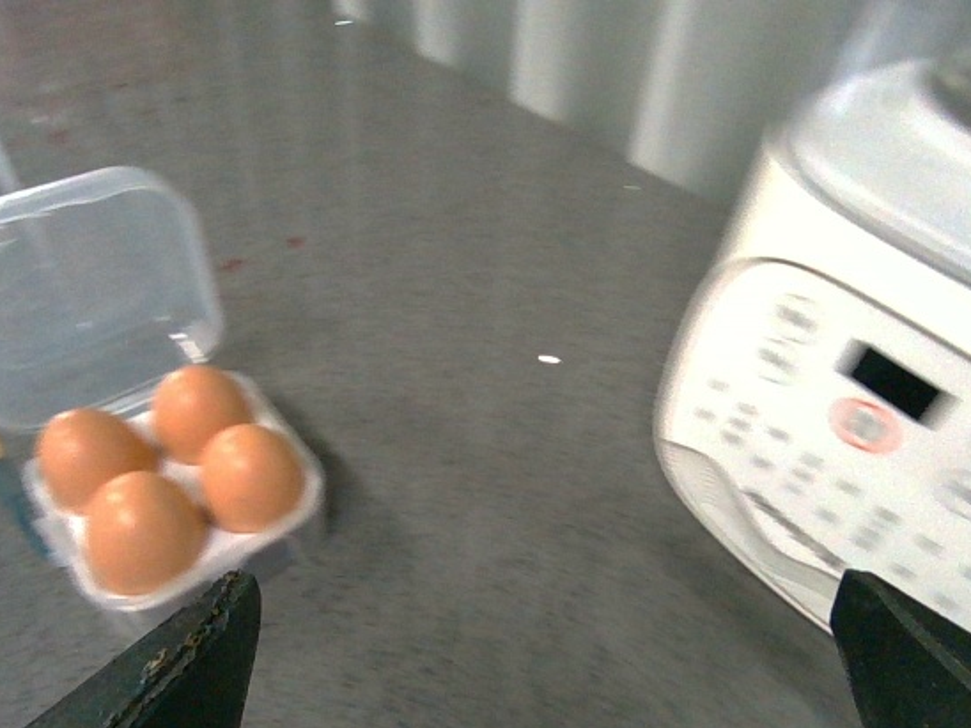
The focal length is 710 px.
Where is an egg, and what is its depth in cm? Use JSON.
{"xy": [252, 473], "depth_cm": 27.8}
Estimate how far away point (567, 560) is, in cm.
32.1
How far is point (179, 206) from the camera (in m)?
0.276
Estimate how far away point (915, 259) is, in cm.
19.9
